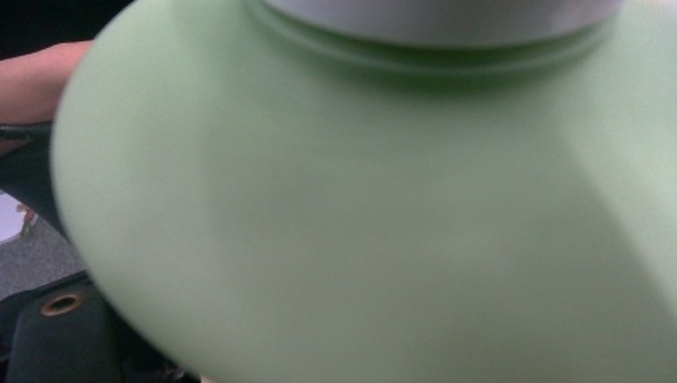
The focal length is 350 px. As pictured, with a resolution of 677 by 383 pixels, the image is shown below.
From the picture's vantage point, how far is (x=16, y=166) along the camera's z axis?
274 mm

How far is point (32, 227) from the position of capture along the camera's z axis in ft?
2.99

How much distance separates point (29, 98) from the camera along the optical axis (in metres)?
0.24

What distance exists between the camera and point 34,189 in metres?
0.29

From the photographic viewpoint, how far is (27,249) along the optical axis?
2.886ft

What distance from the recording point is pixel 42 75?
239 mm

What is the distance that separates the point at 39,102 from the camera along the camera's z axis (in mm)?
244

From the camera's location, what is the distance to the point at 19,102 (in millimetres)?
242

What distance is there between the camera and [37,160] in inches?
10.76
